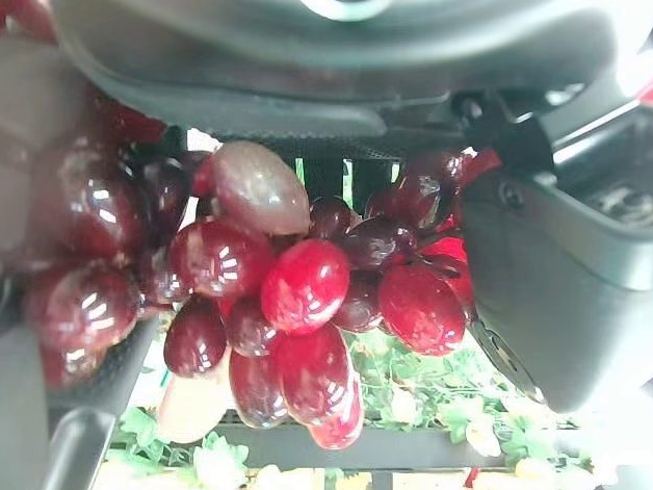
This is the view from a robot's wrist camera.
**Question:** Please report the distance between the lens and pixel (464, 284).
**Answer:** Approximately 3.3 in.

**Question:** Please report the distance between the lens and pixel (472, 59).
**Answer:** Approximately 1.8 in.

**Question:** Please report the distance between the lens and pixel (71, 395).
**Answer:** Approximately 3.4 in.

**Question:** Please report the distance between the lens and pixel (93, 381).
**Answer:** Approximately 3.5 in.

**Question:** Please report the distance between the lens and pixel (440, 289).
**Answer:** Approximately 3.2 in.

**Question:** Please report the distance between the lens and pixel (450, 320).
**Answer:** Approximately 3.1 in.

